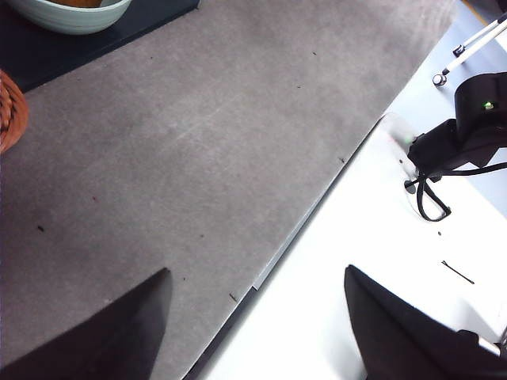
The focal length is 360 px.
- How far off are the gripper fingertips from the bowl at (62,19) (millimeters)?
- 282 mm
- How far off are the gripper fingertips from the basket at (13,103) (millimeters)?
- 207 mm
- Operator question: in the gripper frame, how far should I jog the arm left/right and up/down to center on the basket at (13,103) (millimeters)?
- left 157 mm, then up 43 mm
